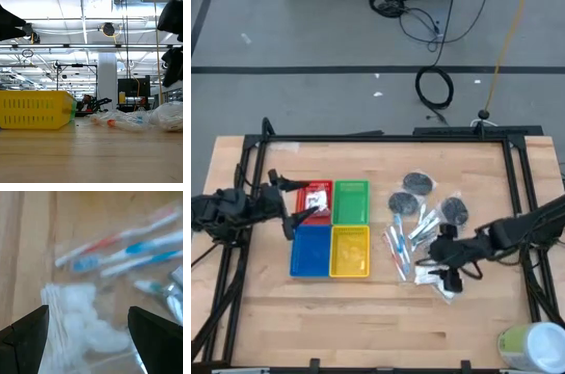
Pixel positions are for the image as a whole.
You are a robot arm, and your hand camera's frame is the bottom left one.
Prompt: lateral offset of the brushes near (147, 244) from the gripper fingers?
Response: 76 mm right

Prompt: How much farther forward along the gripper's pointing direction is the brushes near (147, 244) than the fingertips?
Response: around 95 mm

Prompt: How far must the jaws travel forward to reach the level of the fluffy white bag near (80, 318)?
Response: around 51 mm

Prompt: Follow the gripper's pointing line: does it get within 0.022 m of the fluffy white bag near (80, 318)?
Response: nope

